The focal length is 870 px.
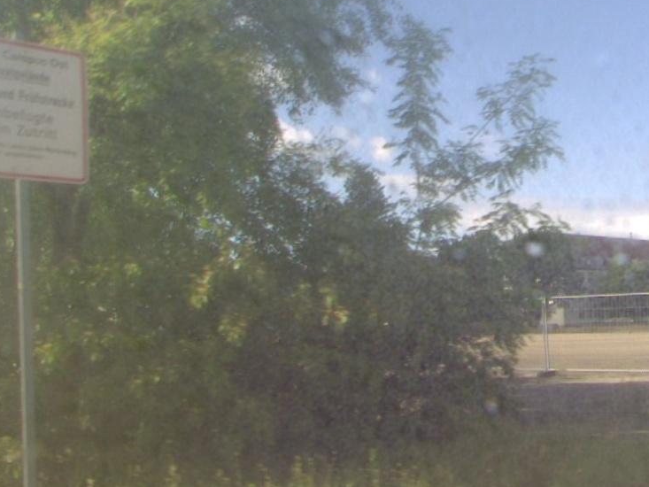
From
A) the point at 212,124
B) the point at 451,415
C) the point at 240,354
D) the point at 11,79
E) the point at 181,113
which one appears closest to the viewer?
the point at 11,79

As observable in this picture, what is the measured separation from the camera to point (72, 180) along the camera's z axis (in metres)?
5.42

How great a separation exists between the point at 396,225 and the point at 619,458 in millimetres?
3541

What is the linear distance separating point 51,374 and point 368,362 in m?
2.50

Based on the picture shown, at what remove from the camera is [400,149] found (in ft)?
30.2

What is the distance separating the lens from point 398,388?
27.2 ft

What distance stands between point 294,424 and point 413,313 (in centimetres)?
146

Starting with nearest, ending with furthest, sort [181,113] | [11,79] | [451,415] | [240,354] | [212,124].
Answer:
1. [11,79]
2. [240,354]
3. [212,124]
4. [451,415]
5. [181,113]

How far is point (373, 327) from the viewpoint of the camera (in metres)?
7.03

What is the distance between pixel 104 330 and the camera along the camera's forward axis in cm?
699

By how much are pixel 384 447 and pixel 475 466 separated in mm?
758

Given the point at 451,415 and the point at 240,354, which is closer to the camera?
the point at 240,354

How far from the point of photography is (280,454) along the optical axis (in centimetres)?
698

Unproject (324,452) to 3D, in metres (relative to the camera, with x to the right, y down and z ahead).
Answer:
(0.01, 1.67, 7.24)

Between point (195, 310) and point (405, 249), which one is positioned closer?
point (195, 310)

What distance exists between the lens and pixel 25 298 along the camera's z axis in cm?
800

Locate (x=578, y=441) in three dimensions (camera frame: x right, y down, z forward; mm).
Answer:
(2782, 2076, 9121)

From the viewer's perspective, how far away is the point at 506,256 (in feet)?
27.9

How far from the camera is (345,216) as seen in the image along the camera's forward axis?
348 inches

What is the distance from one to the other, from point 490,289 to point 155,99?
13.0 ft

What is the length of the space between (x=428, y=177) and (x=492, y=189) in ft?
3.02

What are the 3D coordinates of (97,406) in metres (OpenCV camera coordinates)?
(-1.65, 1.17, 6.71)

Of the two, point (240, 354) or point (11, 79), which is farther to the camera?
point (240, 354)
